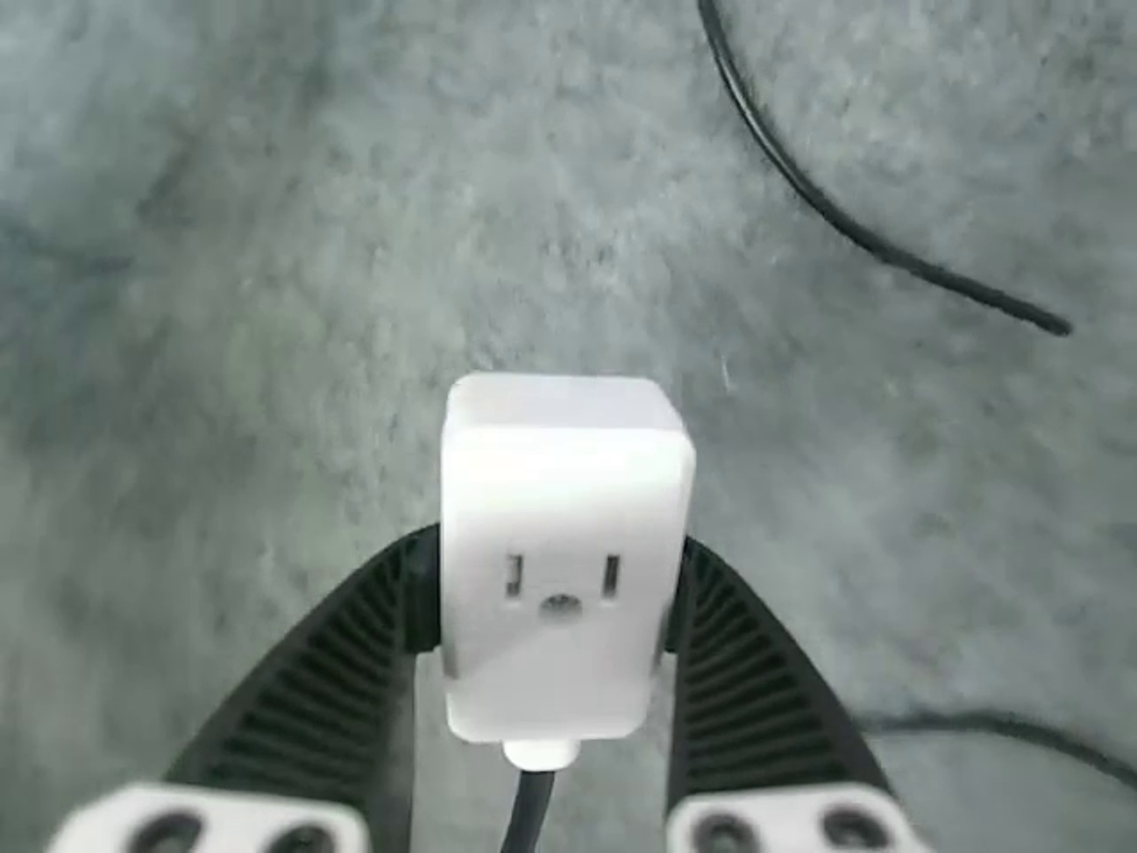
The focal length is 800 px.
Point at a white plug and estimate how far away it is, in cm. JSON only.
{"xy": [565, 470], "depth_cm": 10.3}
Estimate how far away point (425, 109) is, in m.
0.18
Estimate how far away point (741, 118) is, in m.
0.18
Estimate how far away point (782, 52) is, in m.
0.17
